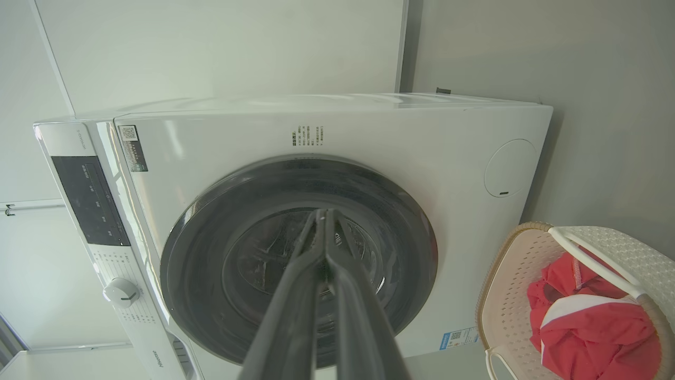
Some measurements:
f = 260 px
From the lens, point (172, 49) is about 0.811 m away.
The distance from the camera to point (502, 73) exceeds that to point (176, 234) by 0.163 m.
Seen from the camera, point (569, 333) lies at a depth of 0.366 m.
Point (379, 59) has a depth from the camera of 0.907 m.
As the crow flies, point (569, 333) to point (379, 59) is 0.917 m.
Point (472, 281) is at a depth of 0.576 m.
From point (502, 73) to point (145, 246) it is 0.819 m.
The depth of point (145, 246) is 0.462 m.
